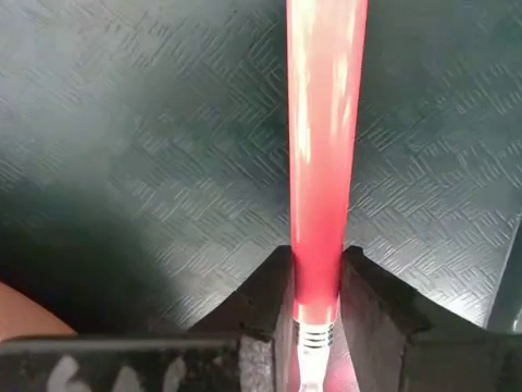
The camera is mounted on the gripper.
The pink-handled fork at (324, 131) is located 4.4cm from the end effector's fingertips.
